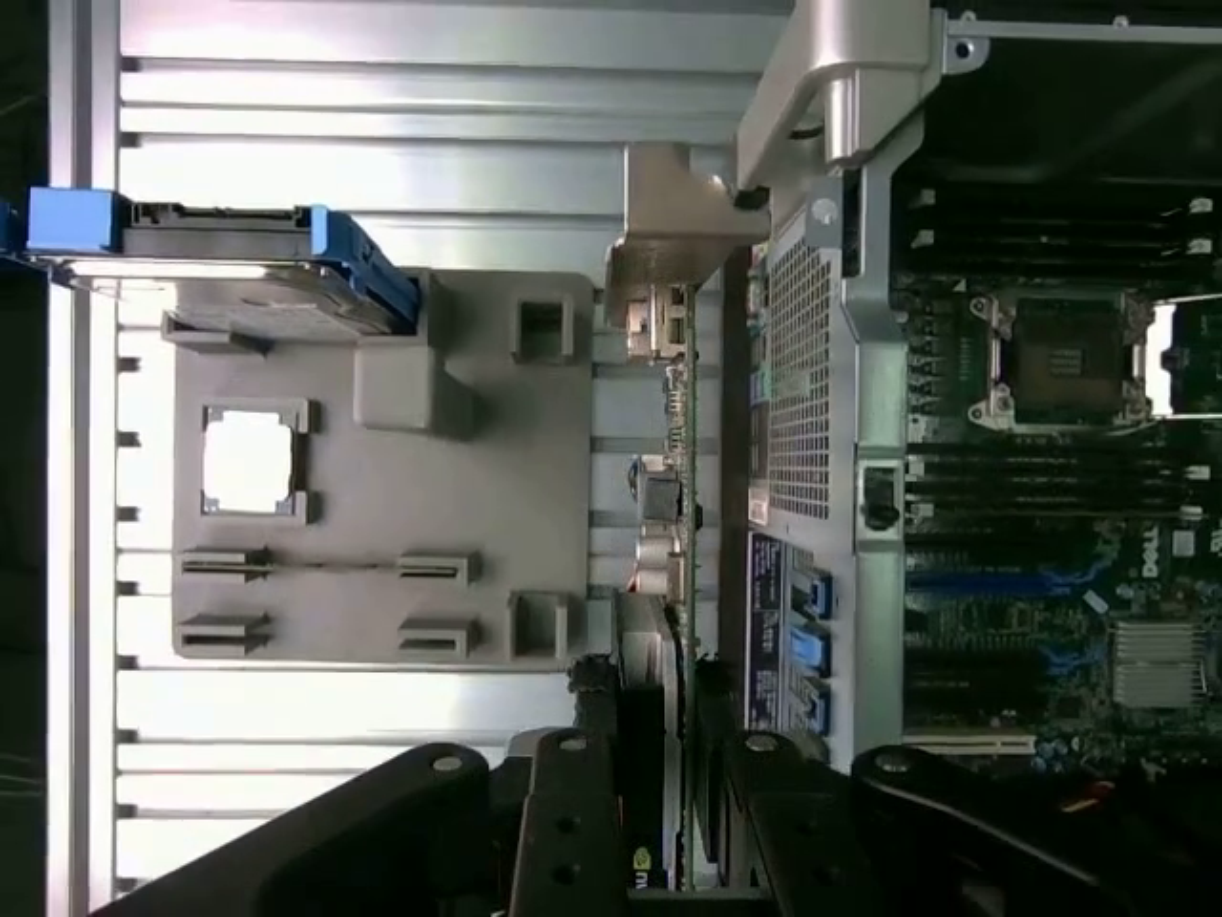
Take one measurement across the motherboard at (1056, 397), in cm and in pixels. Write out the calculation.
Physical size ~ 30.2 cm
Edges: (1056, 190), (1056, 772)
Size in the image = 772 - 190 = 582 px
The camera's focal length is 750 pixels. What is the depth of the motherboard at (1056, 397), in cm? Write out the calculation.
Distance = focal length * physical size / size in the image = 750 * 30.2 / 582 = 38.9 cm
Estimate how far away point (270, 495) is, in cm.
37.7
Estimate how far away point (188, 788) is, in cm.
39.9
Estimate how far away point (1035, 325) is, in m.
0.385
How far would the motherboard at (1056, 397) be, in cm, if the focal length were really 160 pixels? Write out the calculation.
Distance = focal length * physical size / size in the image = 160 * 30.2 / 582 = 8.3 cm
